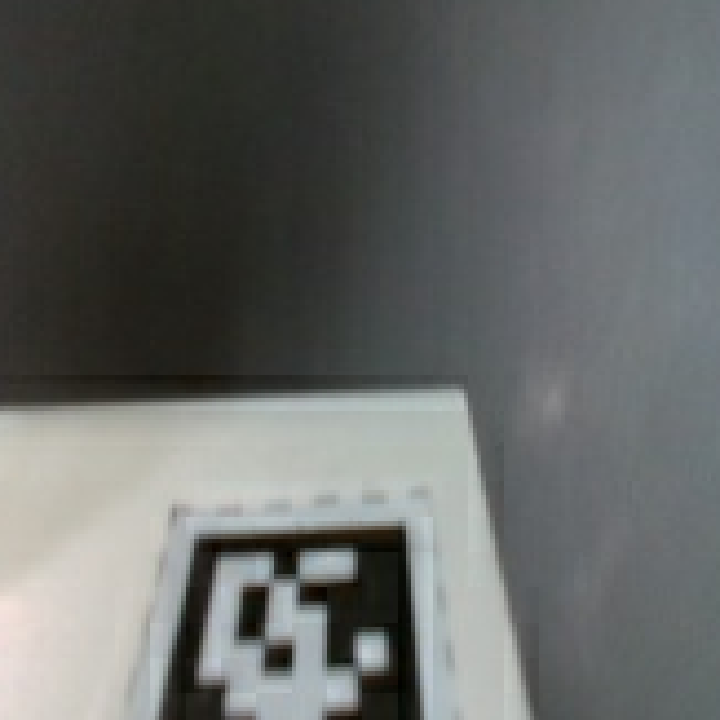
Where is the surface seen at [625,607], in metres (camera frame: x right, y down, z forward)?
(0.057, 0.030, 0.148)

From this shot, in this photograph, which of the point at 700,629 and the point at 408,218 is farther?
the point at 700,629

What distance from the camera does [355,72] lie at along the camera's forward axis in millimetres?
121

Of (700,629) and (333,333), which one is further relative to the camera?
(700,629)

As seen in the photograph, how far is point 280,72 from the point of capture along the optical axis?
0.119 m

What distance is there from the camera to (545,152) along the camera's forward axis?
0.128 m

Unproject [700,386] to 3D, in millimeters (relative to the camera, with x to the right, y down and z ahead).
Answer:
(69, 3, 142)

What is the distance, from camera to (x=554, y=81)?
0.126 metres

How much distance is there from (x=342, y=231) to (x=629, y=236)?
0.056m

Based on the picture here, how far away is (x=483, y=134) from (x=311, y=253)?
3.3 cm

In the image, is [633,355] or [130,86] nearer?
[130,86]

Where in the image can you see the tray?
(289, 660)

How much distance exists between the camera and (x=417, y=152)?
12.5 centimetres

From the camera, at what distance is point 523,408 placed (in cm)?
13.6

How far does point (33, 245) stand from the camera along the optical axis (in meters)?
0.117

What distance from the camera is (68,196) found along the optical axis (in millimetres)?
117

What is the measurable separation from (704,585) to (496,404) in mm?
55

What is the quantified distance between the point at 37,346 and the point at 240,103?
42mm
